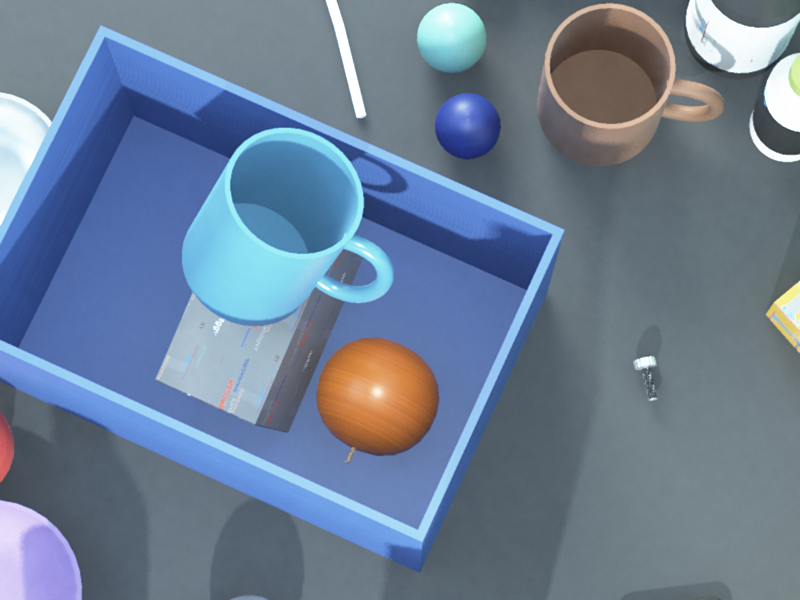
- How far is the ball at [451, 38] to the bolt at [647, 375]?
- 0.25 meters
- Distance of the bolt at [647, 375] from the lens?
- 1.61 meters
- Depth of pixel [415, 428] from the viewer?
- 1.55 meters
